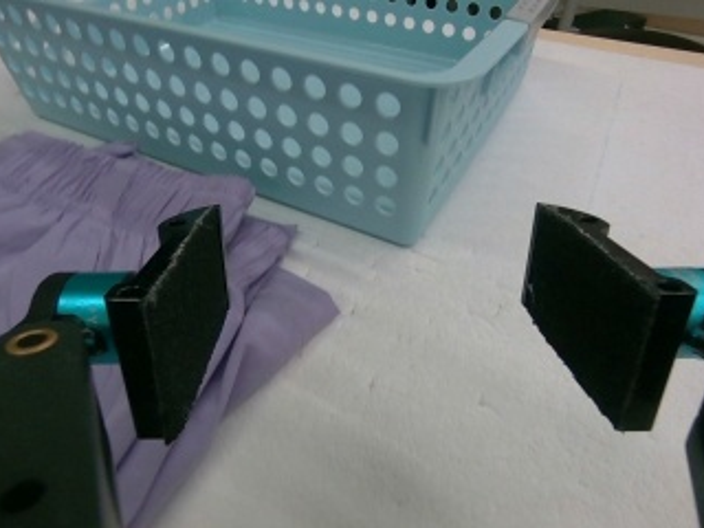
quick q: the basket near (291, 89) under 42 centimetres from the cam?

yes

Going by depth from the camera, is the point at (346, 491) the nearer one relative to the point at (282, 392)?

yes

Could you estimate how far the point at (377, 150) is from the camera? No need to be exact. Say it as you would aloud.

eighteen centimetres

